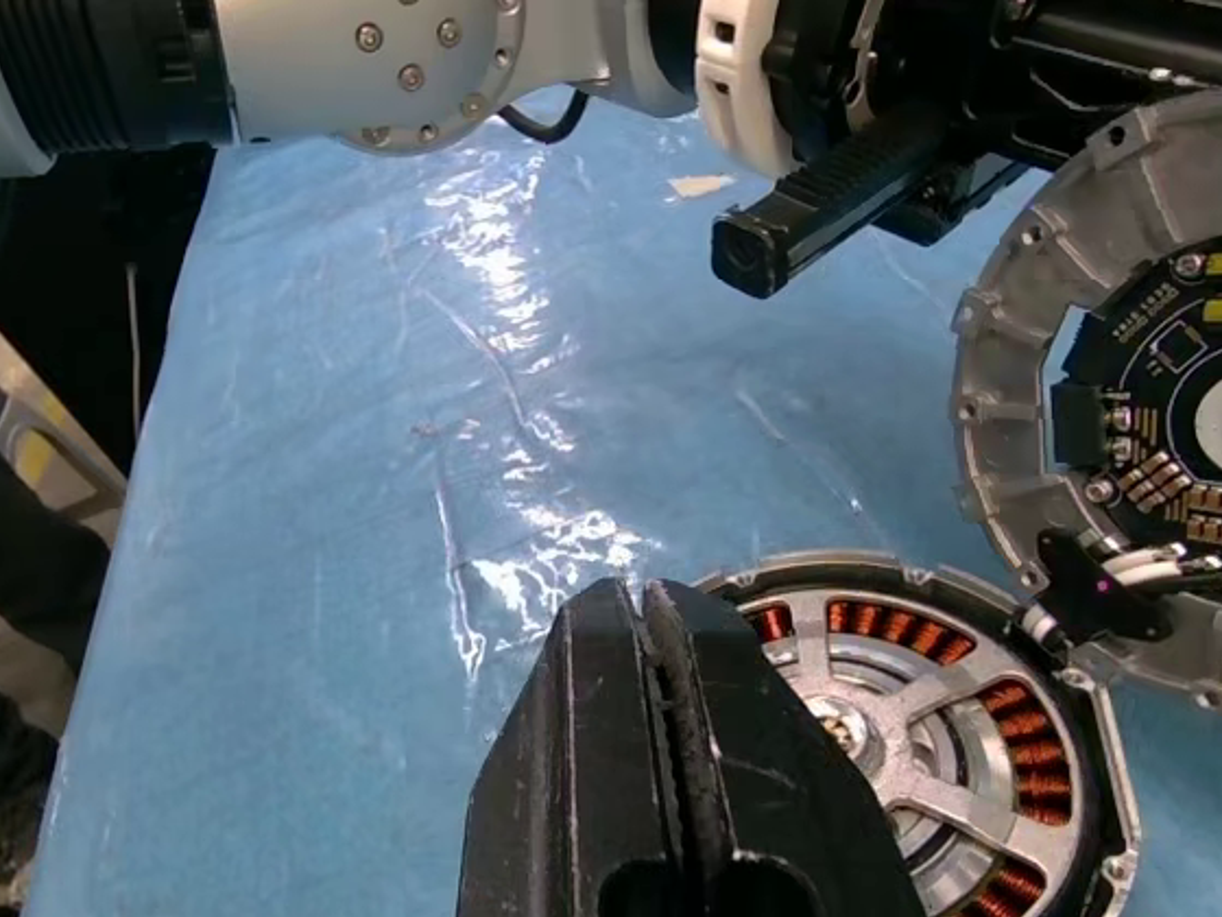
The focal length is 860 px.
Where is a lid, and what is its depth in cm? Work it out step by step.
Position in the image: (1105, 496)
Endpoints: (1097, 134), (1097, 673)
Span in pixels = 673 - 134 = 539 px
Physical span ≈ 8.4 cm
Depth = focal length × physical span / span in pixels = 860 × 8.4 / 539 = 13.4 cm
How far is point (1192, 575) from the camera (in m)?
0.124
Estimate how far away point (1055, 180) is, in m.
0.129
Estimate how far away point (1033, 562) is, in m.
0.143
